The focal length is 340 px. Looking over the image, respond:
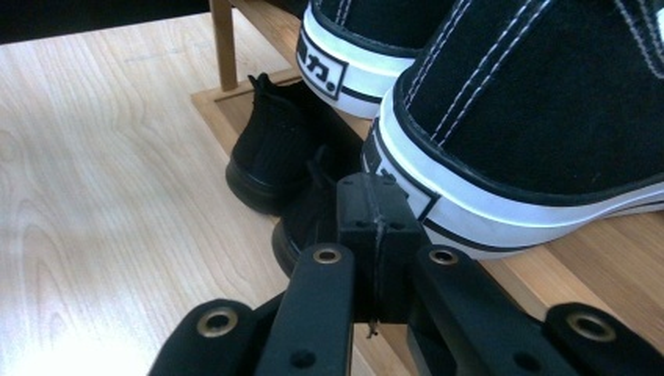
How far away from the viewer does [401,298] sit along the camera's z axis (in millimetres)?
83

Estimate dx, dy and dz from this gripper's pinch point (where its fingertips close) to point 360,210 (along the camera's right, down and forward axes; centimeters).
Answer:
(-0.1, -0.1, -2.4)

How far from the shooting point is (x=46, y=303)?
0.255 m

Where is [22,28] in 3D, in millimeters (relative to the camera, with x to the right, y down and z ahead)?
(-404, -207, 444)

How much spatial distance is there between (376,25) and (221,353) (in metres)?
0.117

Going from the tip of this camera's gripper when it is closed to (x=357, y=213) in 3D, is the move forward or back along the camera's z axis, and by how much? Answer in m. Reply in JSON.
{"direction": "back", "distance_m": 0.025}

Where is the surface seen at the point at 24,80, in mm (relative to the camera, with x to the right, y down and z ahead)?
(-349, -121, 384)

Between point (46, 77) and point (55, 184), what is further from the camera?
point (46, 77)

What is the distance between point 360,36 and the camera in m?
0.127

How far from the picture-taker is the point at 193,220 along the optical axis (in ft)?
1.033

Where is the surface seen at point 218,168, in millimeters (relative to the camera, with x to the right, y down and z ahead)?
(-118, -20, 356)

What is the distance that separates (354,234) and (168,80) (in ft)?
1.399

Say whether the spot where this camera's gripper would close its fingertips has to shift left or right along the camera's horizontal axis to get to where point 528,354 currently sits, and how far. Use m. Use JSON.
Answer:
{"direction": "right", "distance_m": 0.020}

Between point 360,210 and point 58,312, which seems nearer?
point 360,210

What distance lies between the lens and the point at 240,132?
0.381 metres

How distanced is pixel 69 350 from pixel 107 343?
0.077ft

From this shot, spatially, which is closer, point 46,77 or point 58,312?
point 58,312

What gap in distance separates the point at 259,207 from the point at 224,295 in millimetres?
79

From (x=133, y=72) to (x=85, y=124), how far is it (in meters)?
0.098

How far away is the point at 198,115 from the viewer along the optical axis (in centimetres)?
39.5

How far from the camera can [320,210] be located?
236 mm

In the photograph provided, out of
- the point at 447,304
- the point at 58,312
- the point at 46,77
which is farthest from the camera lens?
the point at 46,77

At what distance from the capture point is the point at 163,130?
37.3 centimetres

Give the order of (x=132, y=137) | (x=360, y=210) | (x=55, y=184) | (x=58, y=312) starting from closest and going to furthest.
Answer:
(x=360, y=210) < (x=58, y=312) < (x=55, y=184) < (x=132, y=137)

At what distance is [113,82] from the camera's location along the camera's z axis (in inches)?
16.00

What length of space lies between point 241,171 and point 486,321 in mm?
262

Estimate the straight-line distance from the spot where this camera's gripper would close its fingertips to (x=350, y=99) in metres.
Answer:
0.052
